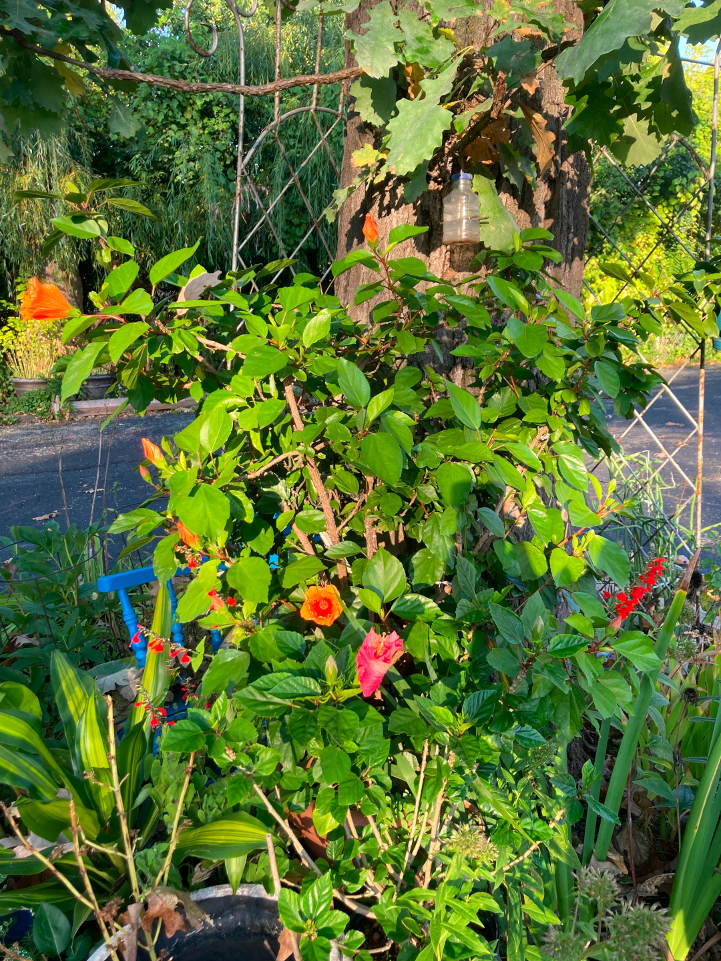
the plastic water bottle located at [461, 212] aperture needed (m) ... 0.07
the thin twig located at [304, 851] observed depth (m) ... 1.23
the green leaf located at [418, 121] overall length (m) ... 0.21
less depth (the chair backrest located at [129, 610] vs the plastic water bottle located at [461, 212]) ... plastic water bottle
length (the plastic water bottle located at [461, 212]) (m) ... 0.13
